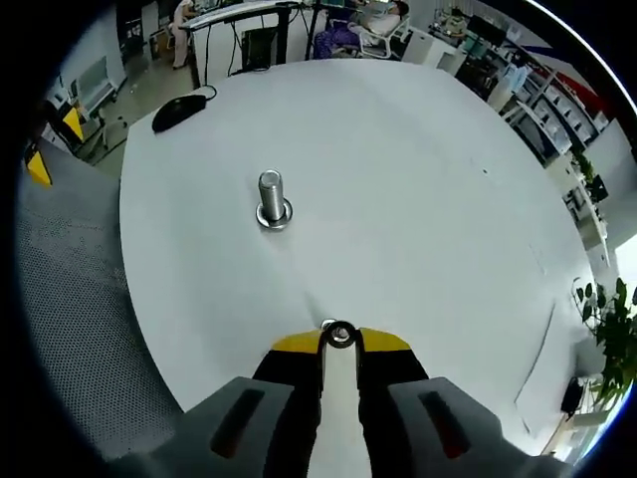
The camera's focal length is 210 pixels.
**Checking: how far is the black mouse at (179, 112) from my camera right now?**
241 millimetres

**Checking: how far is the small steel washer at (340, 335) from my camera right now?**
120 millimetres

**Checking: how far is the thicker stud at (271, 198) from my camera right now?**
162 millimetres

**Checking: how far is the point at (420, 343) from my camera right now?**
182 millimetres

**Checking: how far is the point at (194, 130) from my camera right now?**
245 millimetres

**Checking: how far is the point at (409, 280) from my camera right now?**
208 millimetres

